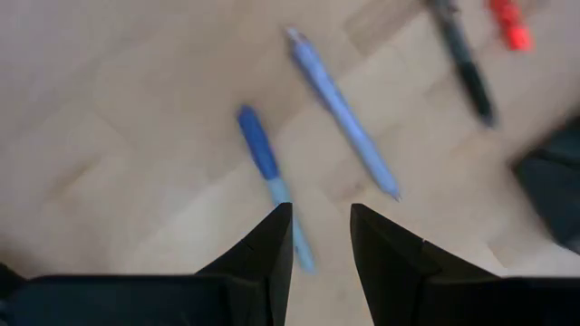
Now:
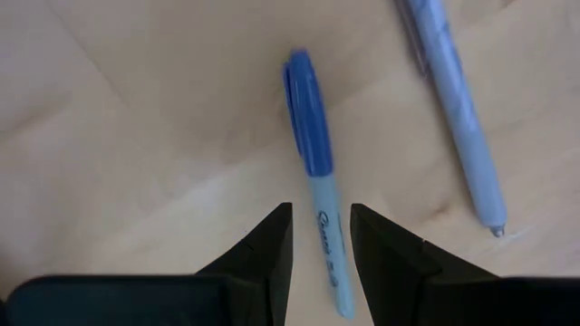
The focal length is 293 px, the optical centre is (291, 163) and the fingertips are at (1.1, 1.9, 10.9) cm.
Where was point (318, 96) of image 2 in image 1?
[261, 131]
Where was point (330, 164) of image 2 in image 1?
[278, 170]
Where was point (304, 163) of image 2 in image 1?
[261, 172]
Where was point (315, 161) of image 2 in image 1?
[268, 170]
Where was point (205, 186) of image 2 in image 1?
[199, 198]
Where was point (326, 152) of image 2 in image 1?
[272, 164]
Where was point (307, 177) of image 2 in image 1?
[264, 181]
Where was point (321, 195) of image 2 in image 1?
[275, 191]
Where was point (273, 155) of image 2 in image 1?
[240, 171]
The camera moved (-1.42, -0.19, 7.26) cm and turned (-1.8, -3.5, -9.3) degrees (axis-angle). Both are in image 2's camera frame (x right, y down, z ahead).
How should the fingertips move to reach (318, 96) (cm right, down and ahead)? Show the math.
In image 1: (261, 131)
Lens distortion: small
Without the rotation = (261, 131) rotated by (1.8, 3.5, 9.3) degrees = (285, 119)
Shift in x = 285 - 318 = -33 px
Pixels from centre = 285 - 291 = -6 px
Depth = (focal length * move right - pixels from centre * move ahead) / shift = (293 * (-1.42) - (-6) * 7.26) / (-33) = (-416.06 - (-43.56)) / (-33) = -372.5 / (-33) = 11.3 cm
Right of the camera = (x - centre x) * depth / focal length = (318 - 291) * 11.3 / 293 = 1.0 cm
Down from the camera = (y - centre y) * depth / focal length = (96 - 163) * 11.3 / 293 = -2.6 cm
Offset = (right, down, depth) - fingertips = (1.0, -2.6, 11.3) - (1.1, 1.9, 10.9) = (-0.1, -4.5, 0.4) cm
Between the fingers? no
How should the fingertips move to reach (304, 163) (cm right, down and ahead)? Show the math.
In image 1: (261, 172)
Lens distortion: small
Without the rotation = (261, 172) rotated by (1.8, 3.5, 9.3) degrees = (279, 159)
Shift in x = 279 - 304 = -25 px
Pixels from centre = 279 - 291 = -12 px
Depth = (focal length * move right - pixels from centre * move ahead) / shift = (293 * (-1.42) - (-12) * 7.26) / (-25) = (-416.06 - (-87.12)) / (-25) = -328.94 / (-25) = 13.2 cm
Right of the camera = (x - centre x) * depth / focal length = (304 - 291) * 13.2 / 293 = 0.6 cm
Down from the camera = (y - centre y) * depth / focal length = (163 - 163) * 13.2 / 293 = 0.0 cm
Offset = (right, down, depth) - fingertips = (0.6, 0.0, 13.2) - (1.1, 1.9, 10.9) = (-0.5, -1.9, 2.3) cm
Between the fingers? no
